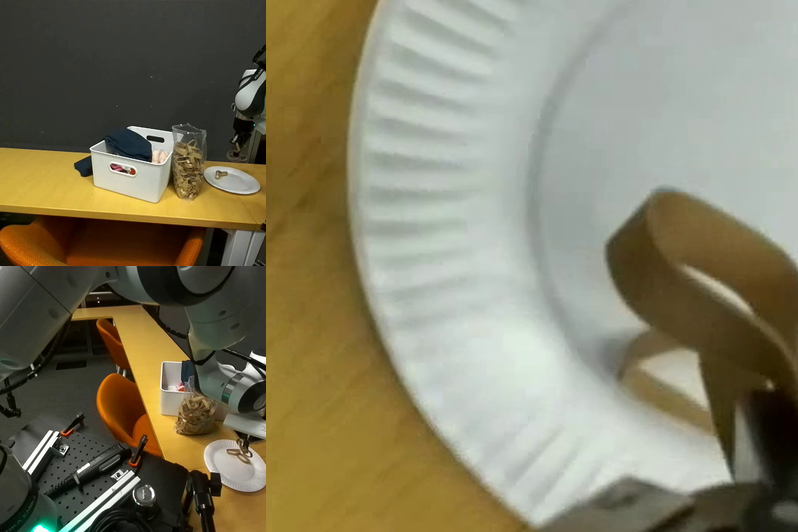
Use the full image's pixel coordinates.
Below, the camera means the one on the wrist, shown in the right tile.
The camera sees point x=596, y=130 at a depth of two hundred seventy-seven millimetres.
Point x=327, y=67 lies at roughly two hundred ninety millimetres from the camera.
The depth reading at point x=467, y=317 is two hundred ninety-eight millimetres.
